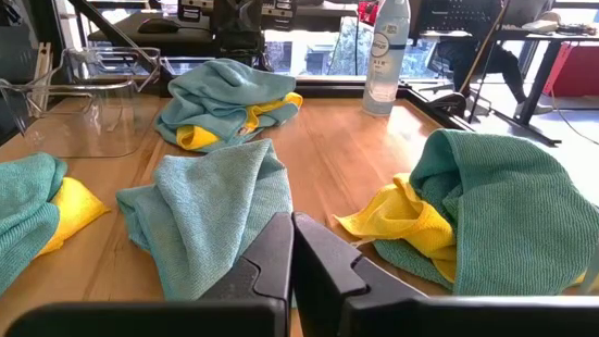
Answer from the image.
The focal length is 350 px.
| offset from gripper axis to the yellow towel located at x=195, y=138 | 4.1 in left, 3.3 in down |
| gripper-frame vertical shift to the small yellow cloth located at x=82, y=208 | 4.4 in down |
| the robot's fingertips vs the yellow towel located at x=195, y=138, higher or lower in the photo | lower |
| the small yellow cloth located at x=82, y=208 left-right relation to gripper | left |
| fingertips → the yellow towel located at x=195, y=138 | 16.2 in |
